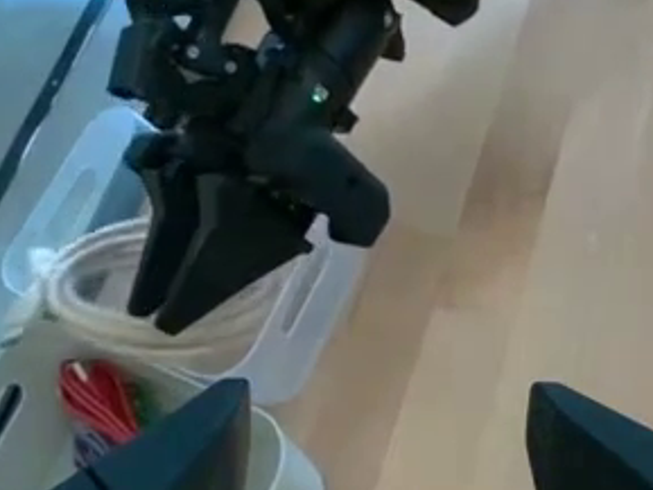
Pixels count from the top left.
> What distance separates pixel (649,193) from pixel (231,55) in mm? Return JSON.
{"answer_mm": 248}
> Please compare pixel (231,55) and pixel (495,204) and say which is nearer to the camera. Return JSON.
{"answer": "pixel (231,55)"}
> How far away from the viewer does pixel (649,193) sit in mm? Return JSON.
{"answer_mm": 419}
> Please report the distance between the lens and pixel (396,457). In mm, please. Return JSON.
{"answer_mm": 395}
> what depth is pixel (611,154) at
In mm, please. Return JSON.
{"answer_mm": 439}
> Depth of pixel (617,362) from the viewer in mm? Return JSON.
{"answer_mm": 379}
